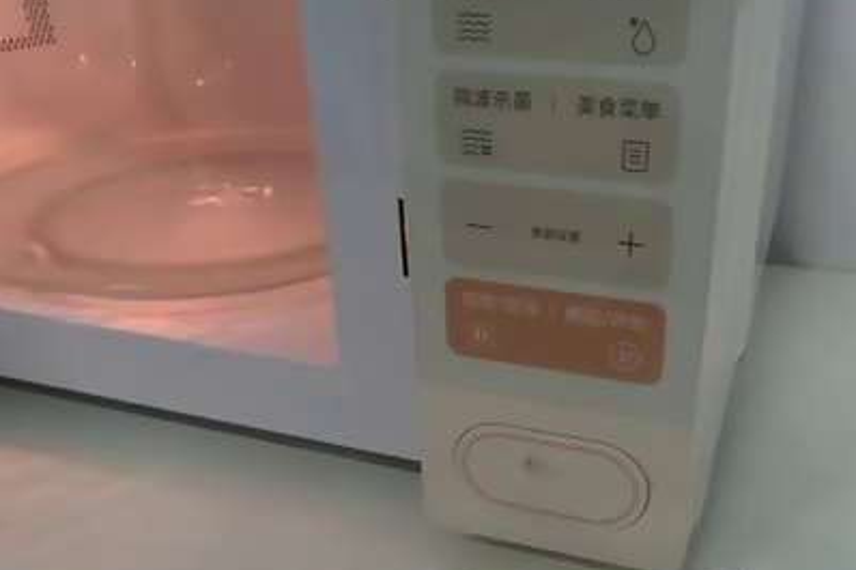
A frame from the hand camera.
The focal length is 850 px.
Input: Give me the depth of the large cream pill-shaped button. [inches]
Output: about 9.5 inches
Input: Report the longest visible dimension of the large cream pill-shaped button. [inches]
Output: about 2.2 inches
